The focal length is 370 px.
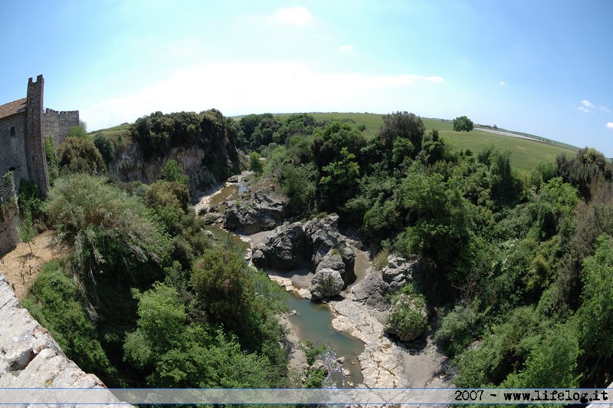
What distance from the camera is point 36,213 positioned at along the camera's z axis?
20.3m

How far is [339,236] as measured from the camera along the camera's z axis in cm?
3188

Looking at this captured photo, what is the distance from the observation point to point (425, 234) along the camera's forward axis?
24891 millimetres

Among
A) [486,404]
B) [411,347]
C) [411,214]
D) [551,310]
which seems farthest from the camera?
[411,214]

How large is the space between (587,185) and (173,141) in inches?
1918

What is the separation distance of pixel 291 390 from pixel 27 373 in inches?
495

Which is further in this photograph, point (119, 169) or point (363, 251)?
point (119, 169)

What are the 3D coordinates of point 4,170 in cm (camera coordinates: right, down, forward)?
(-1629, -180, 2000)

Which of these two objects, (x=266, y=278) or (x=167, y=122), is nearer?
(x=266, y=278)

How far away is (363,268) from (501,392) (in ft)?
55.9

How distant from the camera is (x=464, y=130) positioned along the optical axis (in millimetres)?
63125

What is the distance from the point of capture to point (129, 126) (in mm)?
49750

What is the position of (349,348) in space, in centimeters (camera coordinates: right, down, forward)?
(256, 871, 2231)

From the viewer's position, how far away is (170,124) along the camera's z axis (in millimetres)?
52938

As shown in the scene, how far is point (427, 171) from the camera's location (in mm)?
32375

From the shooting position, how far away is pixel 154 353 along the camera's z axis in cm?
1431

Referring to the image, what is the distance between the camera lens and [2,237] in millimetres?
17375

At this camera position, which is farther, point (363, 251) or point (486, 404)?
point (363, 251)

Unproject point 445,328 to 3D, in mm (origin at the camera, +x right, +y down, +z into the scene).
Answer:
(7837, 7017, 20859)

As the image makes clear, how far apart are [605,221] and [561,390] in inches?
338

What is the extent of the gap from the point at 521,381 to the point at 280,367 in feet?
35.0

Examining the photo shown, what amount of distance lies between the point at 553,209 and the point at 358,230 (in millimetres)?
16741

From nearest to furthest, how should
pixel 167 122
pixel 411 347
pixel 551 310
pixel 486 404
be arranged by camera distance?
pixel 486 404
pixel 551 310
pixel 411 347
pixel 167 122
